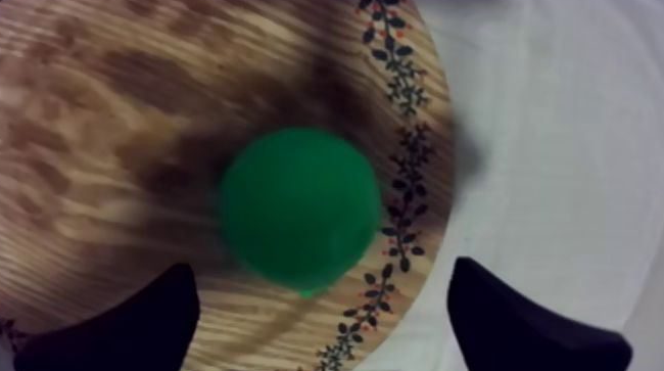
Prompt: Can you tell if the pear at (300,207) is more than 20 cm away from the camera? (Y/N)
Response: N

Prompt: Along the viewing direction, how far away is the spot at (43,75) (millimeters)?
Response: 149 mm

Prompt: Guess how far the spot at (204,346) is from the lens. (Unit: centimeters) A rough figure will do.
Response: 20 cm

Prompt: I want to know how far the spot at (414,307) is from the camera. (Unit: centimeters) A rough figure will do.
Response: 22 cm

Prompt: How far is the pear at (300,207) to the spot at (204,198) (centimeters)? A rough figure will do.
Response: 7 cm

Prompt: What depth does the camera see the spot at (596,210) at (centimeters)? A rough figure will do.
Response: 23 cm

